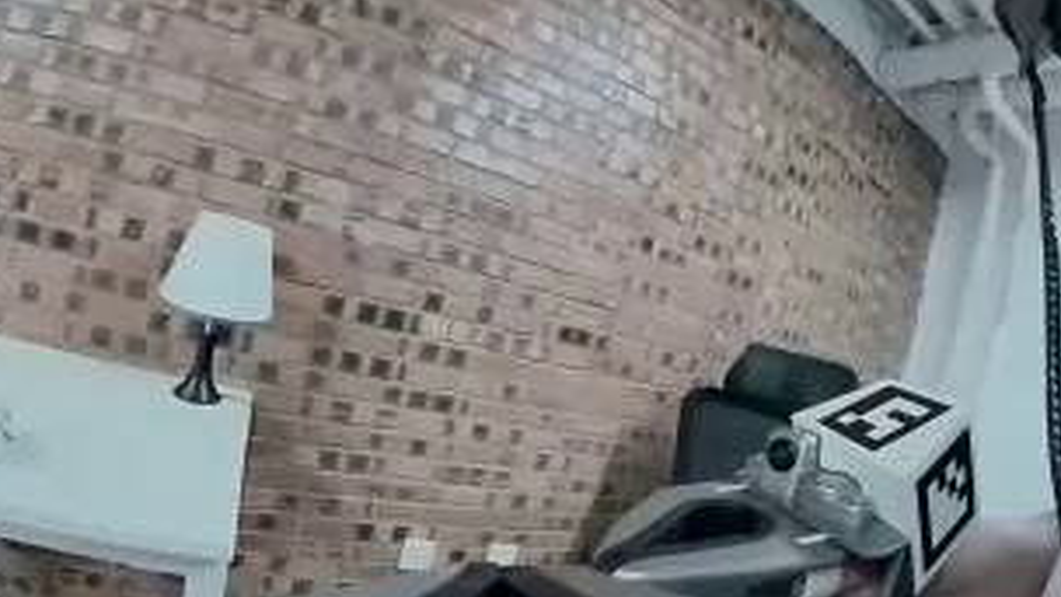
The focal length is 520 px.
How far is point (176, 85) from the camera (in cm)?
92.5
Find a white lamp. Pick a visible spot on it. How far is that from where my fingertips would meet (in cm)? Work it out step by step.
Where the fingertips would meet: at (520, 556), depth: about 11.0 cm
White lamp: at (221, 270), depth: about 87.6 cm
Ahead = object depth - fingertip depth = 87.6 - 11.0 = 76.6 cm
Right of the fingertips: about -47.4 cm
Down from the fingertips: about -13.2 cm
Straight-line distance = sqrt(ahead^2 + right^2 + down^2) = sqrt(76.6^2 + (-47.4)^2 + (-13.2)^2) = 91.0 cm
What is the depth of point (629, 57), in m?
1.290
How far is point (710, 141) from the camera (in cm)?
143.4
